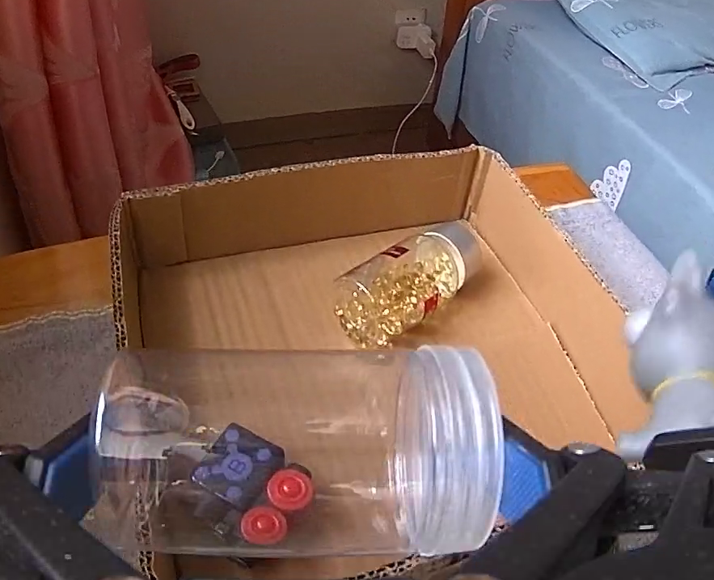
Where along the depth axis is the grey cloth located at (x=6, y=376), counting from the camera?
approx. 12.5 in
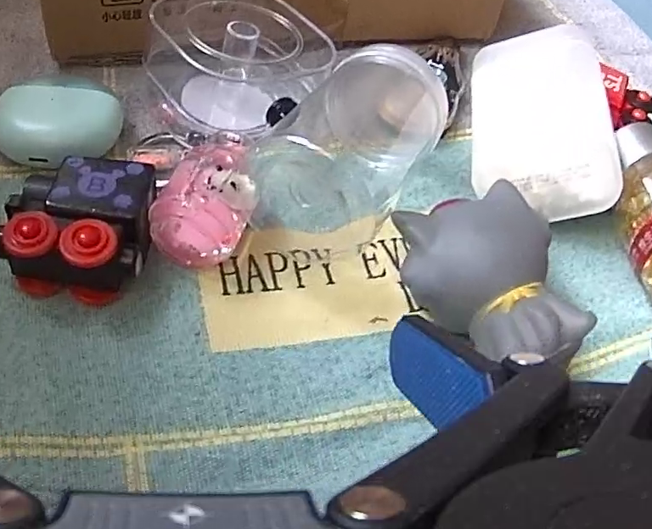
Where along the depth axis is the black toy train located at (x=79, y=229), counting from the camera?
approx. 7.9 in
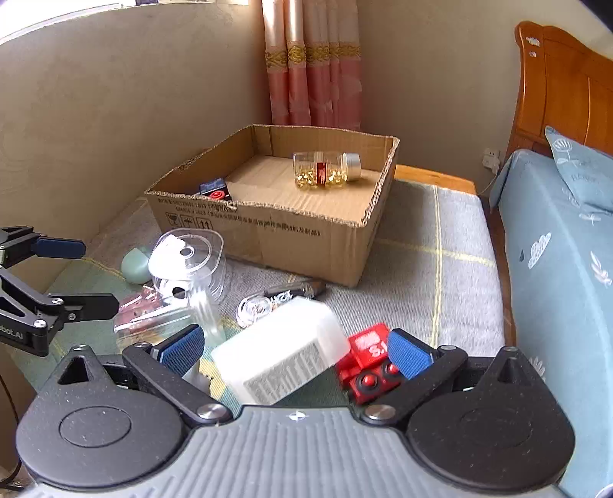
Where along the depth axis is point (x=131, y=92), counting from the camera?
approx. 14.6 in
